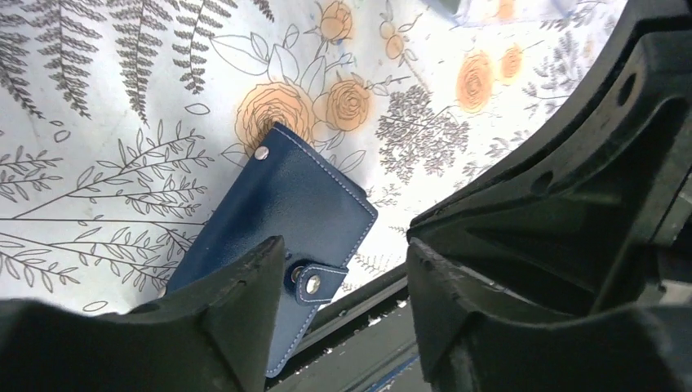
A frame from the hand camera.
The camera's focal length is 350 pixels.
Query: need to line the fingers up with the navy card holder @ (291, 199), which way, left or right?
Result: Left!
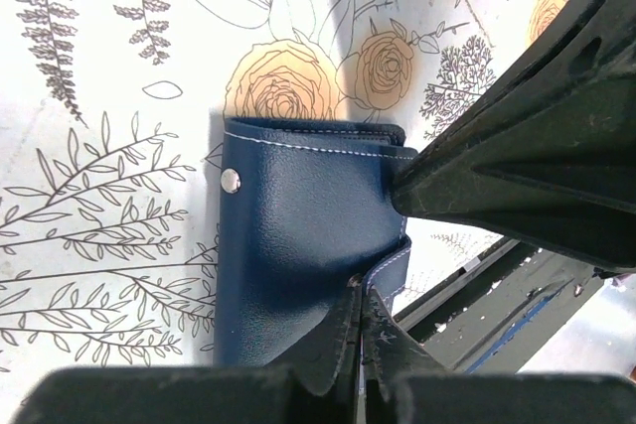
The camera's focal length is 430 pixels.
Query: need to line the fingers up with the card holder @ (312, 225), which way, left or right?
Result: Left!
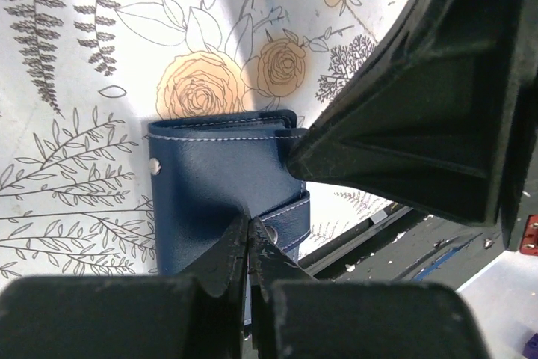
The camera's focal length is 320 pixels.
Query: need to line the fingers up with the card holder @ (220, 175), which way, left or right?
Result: Left!
